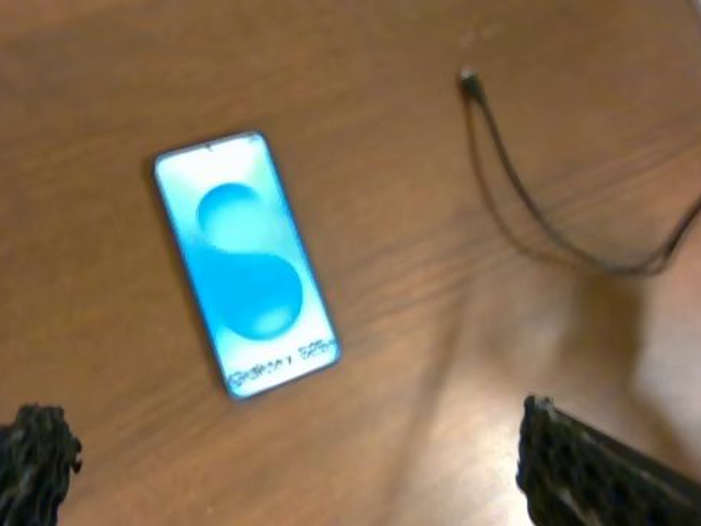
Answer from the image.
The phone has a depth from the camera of 29.9 centimeters.
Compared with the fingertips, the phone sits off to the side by 2.4 centimeters left.
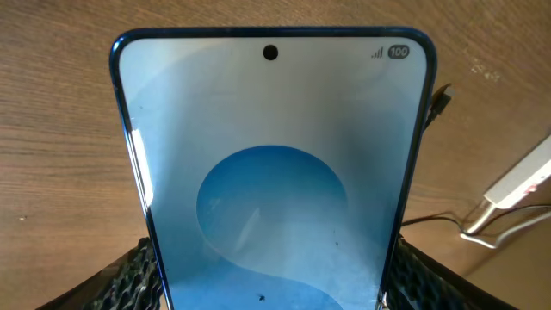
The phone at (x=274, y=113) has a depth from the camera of 7.0 centimeters.
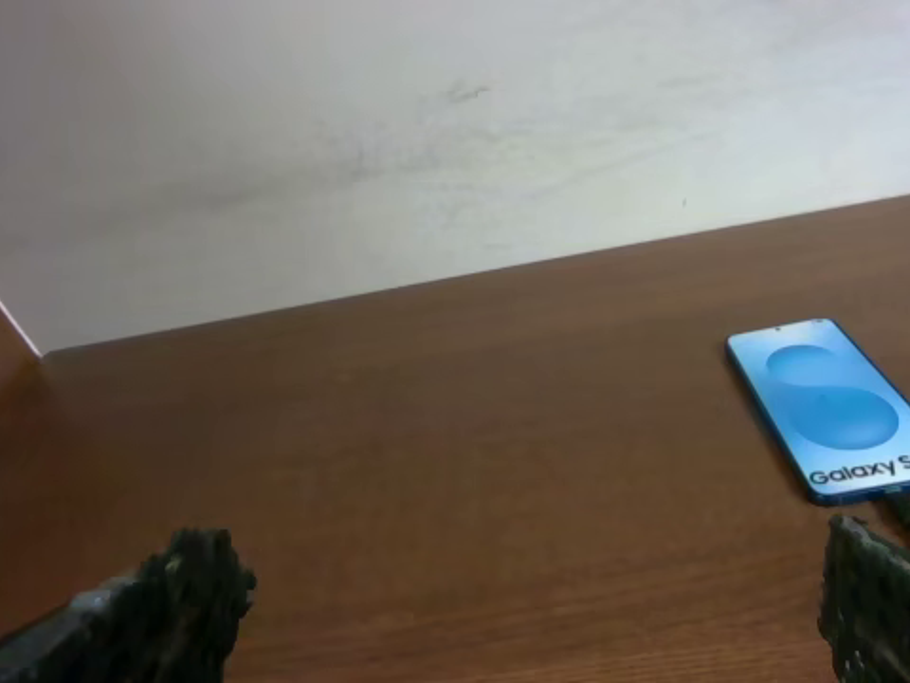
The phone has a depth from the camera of 32.0 centimeters.
